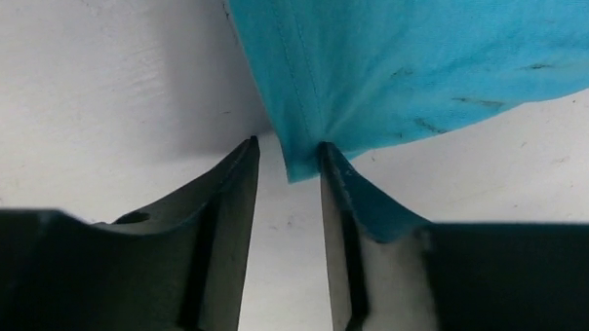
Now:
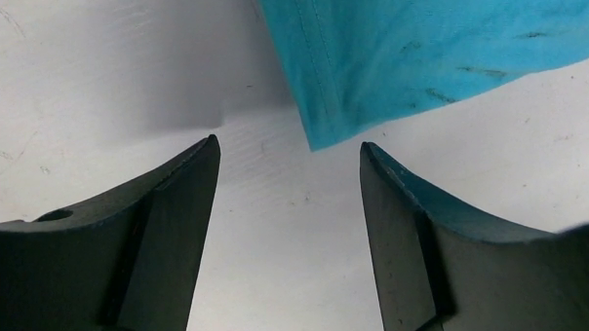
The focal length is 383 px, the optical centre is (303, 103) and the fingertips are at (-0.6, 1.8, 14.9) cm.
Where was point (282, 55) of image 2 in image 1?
[262, 86]
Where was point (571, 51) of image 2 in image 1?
[576, 81]
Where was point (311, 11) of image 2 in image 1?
[296, 38]
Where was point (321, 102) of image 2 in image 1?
[305, 136]
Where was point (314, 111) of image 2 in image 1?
[297, 145]
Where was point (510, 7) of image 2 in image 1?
[514, 36]
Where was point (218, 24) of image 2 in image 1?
[191, 48]
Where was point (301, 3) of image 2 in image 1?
[285, 29]
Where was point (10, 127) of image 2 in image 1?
out of view
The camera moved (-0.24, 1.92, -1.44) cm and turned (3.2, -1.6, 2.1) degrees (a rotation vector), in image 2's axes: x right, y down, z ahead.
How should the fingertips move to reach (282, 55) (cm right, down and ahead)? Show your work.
In image 1: (262, 86)
Lens distortion: small
Corrected for the turn = (262, 86) rotated by (-3.2, 1.6, -2.1) degrees = (273, 109)
Shift in y = 109 - 55 = 54 px
Pixels from centre = 109 - 103 = 6 px
Depth = (focal length × move down - pixels from centre × move ahead) / shift = (383 × 1.92 - 6 × (-1.44)) / 54 = (735.36 - (-8.64)) / 54 = 744 / 54 = 13.8 cm
Right of the camera = (x - centre x) × depth / focal length = (282 - 303) × 13.8 / 383 = -0.8 cm
Down from the camera = (y - centre y) × depth / focal length = (55 - 103) × 13.8 / 383 = -1.7 cm
Offset = (right, down, depth) - fingertips = (-0.8, -1.7, 13.8) - (-0.6, 1.8, 14.9) = (-0.2, -3.5, -1.1) cm
Between the fingers? no
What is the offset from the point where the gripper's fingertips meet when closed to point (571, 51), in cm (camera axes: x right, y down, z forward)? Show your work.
In image 1: (576, 81)
Lens distortion: small
Corrected for the turn = (576, 81) rotated by (-3.2, 1.6, -2.1) degrees = (591, 92)
Shift in y = 92 - 51 = 41 px
Pixels from centre = 92 - 103 = -11 px
Depth = (focal length × move down - pixels from centre × move ahead) / shift = (383 × 1.92 - (-11) × (-1.44)) / 41 = (735.36 - 15.84) / 41 = 719.52 / 41 = 17.5 cm
Right of the camera ≈ 12.4 cm
Down from the camera ≈ -2.4 cm
Offset = (right, down, depth) - fingertips = (12.4, -2.4, 17.5) - (-0.6, 1.8, 14.9) = (13.0, -4.2, 2.6) cm
Between the fingers? no
